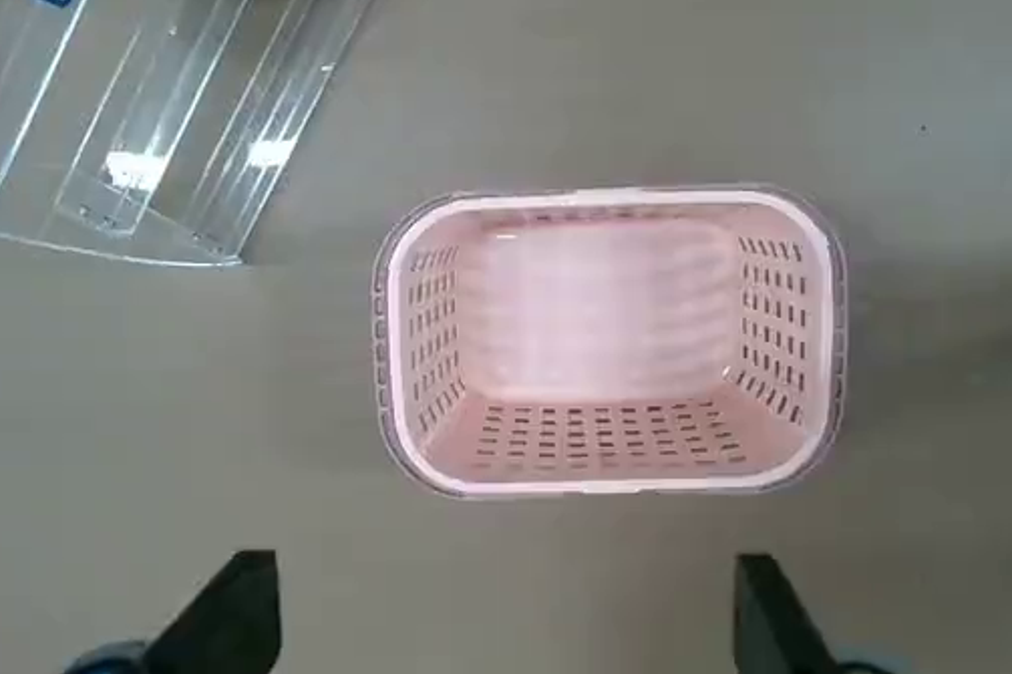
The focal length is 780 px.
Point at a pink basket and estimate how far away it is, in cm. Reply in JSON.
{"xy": [622, 341], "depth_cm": 66.9}
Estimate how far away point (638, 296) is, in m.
0.664
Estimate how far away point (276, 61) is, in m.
0.641
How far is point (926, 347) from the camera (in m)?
0.673
